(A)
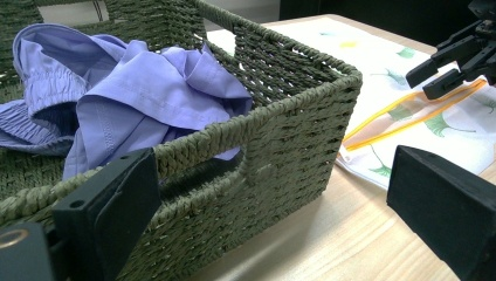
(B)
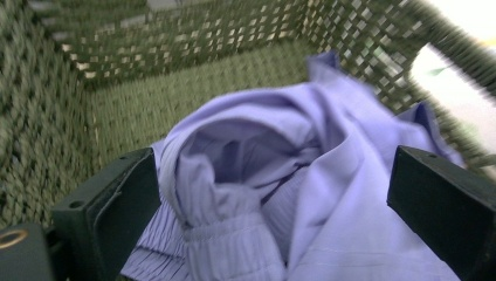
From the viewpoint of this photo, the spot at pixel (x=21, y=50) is 6.2 inches away.
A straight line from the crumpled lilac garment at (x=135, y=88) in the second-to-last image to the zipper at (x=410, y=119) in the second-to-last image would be 13.1 inches long.
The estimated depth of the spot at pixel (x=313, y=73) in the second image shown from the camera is 9.2 inches.
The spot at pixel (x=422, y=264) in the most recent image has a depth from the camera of 6.0 inches.
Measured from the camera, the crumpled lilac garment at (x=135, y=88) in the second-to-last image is 8.6 inches away.
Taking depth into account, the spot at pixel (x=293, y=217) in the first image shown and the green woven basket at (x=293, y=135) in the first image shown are 3.9 inches apart.
